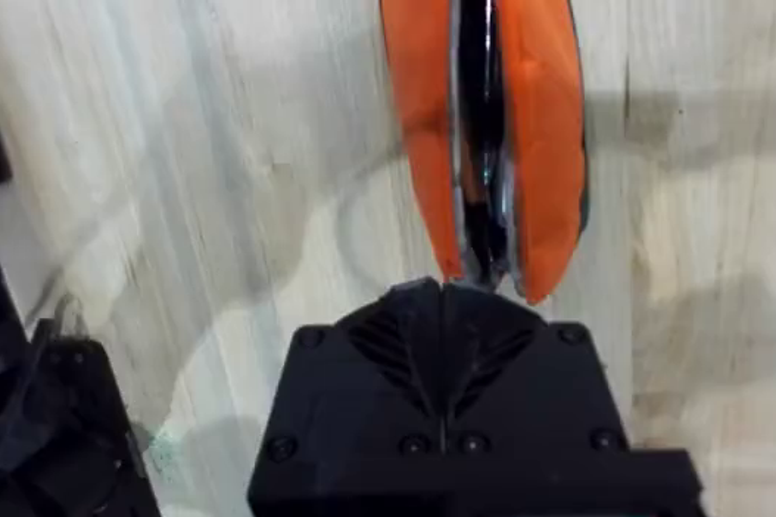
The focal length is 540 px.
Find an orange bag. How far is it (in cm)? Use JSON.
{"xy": [485, 68], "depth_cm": 20.6}
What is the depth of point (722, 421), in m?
0.329
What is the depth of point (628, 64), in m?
0.279
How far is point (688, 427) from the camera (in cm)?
33.4
